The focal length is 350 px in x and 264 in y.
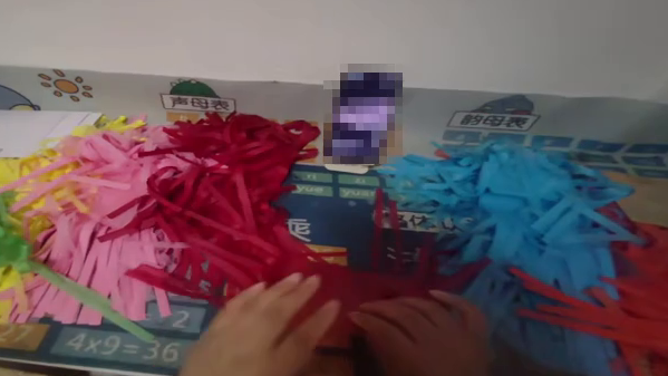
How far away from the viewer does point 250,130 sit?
0.539 m

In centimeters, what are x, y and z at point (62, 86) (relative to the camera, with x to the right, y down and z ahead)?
(-46.4, -23.4, 51.4)

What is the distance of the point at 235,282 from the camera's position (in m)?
0.376

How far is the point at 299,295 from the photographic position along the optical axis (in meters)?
0.282

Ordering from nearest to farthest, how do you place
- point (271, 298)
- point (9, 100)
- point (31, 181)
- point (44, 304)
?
point (271, 298) → point (44, 304) → point (31, 181) → point (9, 100)

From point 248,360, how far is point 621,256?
0.447 meters

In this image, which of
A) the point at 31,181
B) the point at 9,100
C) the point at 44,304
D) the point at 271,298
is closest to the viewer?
the point at 271,298

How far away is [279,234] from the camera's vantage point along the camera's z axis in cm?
44.1

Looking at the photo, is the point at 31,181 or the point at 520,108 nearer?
the point at 31,181

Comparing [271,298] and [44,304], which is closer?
[271,298]

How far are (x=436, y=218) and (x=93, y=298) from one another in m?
0.441

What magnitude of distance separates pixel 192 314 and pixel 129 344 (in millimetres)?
68

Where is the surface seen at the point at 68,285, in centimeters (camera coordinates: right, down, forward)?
(-28.3, 14.2, 33.0)

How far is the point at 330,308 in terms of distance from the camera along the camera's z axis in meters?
0.281

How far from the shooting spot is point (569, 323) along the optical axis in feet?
1.388

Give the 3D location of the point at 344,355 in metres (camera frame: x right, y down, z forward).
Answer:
(0.007, 0.220, 0.366)

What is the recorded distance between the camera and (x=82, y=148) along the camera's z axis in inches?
16.00

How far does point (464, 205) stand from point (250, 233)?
0.976 feet

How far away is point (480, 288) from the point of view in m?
0.439

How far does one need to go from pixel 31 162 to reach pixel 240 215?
1.063 feet

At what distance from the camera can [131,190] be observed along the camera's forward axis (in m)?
0.425

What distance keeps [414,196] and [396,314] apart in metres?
0.274
